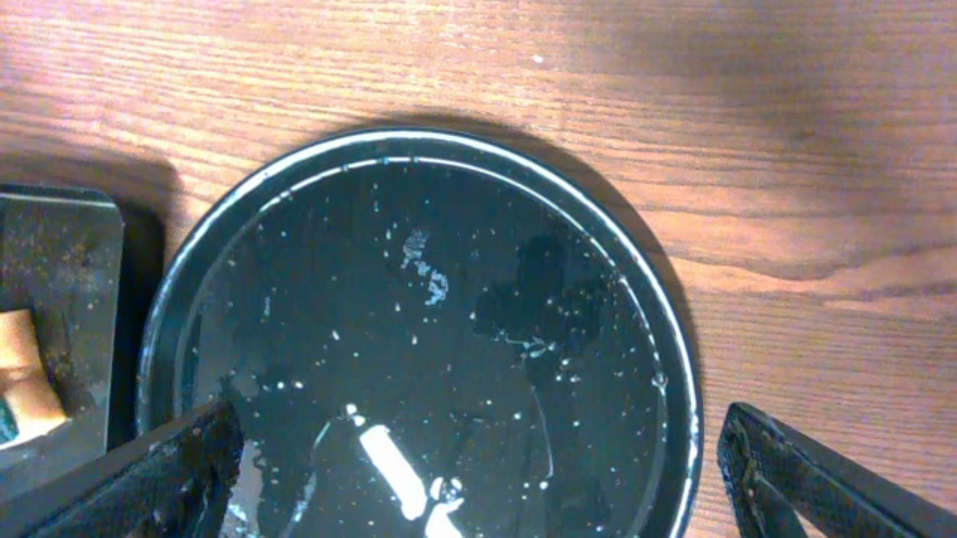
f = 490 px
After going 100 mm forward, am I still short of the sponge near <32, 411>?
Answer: Yes.
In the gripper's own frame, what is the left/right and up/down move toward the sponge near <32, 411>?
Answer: 307 mm to the left / 158 mm down.
